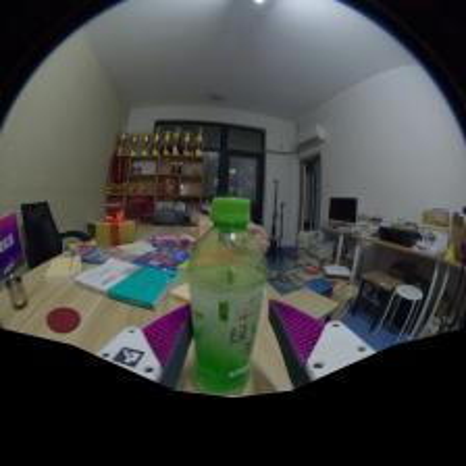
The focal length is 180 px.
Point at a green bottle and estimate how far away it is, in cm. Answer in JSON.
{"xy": [227, 298], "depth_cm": 9.8}
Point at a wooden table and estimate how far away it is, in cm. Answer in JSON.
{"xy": [94, 313], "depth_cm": 23.9}
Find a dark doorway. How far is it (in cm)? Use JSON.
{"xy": [244, 167], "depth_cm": 347.9}
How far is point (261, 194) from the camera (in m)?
3.640
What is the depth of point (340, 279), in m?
1.589
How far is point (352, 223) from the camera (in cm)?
206.7
